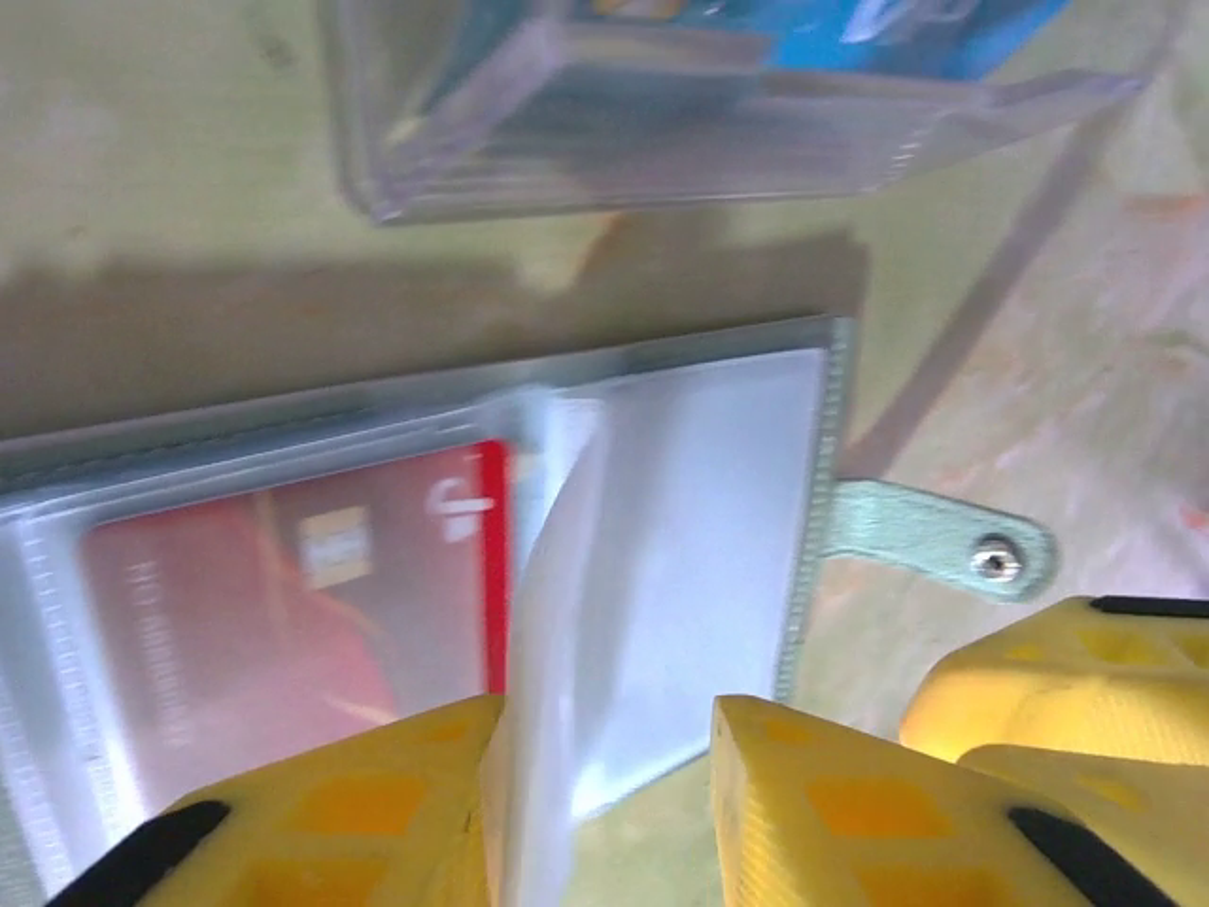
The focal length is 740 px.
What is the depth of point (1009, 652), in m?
0.105
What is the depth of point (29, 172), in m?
0.073
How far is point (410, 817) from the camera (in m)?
0.063
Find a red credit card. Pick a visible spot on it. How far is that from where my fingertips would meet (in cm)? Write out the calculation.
Where the fingertips would meet: pixel (612, 685), depth ≈ 9.5 cm
Red credit card: pixel (278, 622), depth ≈ 9.6 cm
Forward = object depth - fingertip depth = 9.6 - 9.5 = 0.1 cm
Right of the fingertips ≈ -4.4 cm
Down from the fingertips ≈ -0.8 cm
Total distance = sqrt(forward^2 + right^2 + down^2) = sqrt(0.1^2 + (-4.4)^2 + (-0.8)^2) = 4.5 cm
